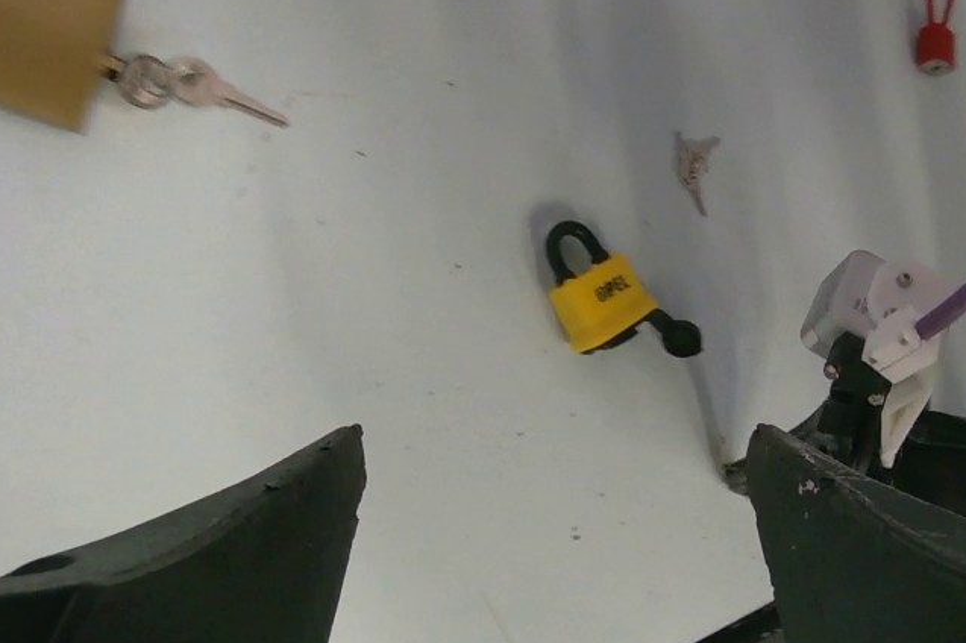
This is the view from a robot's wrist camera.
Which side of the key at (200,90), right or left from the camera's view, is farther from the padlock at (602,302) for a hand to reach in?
left
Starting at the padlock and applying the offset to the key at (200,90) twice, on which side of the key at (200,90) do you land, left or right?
left
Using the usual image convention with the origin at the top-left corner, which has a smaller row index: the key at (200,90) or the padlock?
the key
